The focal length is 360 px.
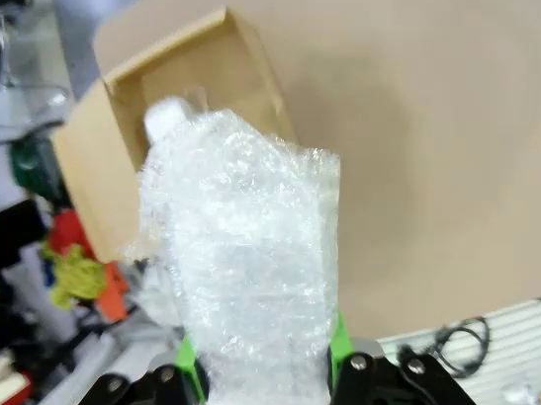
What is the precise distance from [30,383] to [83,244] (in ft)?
2.174

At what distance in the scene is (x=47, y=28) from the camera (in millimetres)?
1483

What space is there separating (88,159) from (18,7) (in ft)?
6.121

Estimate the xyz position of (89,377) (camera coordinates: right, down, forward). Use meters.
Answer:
(-0.907, 0.869, 1.492)

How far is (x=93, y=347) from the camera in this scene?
1772 millimetres

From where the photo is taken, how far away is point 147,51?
37.5 cm

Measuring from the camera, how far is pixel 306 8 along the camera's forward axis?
1.337 ft

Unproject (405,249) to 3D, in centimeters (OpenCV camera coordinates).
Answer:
(18.1, 6.1, 45.5)

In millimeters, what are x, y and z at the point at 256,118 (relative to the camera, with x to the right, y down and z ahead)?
(-18, -109, 456)

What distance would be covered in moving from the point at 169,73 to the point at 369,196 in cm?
31.6

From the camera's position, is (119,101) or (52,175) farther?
(52,175)

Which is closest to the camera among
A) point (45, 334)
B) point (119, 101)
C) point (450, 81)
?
point (450, 81)

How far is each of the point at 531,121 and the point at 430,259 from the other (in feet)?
0.765

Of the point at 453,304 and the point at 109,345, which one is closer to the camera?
the point at 453,304

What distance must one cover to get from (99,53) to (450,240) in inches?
22.78

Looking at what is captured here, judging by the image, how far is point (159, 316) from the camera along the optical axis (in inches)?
63.59

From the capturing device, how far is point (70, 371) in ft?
5.903

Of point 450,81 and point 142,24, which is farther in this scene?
point 142,24

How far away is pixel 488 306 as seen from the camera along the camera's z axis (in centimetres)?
44.5

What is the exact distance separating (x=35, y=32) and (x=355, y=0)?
74.88 inches

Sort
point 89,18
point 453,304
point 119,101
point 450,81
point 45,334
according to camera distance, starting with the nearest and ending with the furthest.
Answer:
point 450,81 < point 119,101 < point 453,304 < point 89,18 < point 45,334

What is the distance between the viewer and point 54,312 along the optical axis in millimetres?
1961

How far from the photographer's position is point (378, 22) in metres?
0.393
